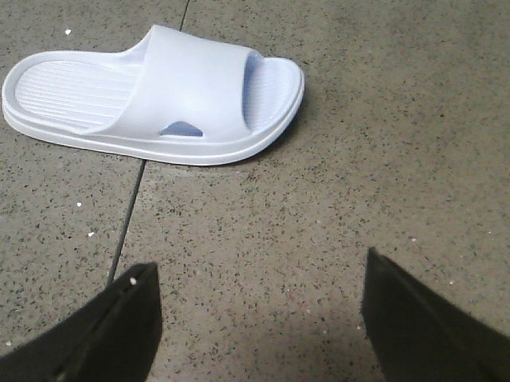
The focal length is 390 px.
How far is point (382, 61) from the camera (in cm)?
36.2
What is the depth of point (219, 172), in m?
0.302
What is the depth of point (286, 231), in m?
0.274
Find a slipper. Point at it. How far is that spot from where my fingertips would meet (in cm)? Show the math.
Where the fingertips would meet: pixel (262, 289), depth ≈ 11.7 cm
Slipper: pixel (181, 99), depth ≈ 27.9 cm
Ahead = object depth - fingertip depth = 27.9 - 11.7 = 16.2 cm
Right of the fingertips ≈ -5.3 cm
Down from the fingertips ≈ -9.1 cm
Total distance = √(ahead² + right² + down²) = √(16.2² + (-5.3)² + (-9.1)²) = 19.3 cm
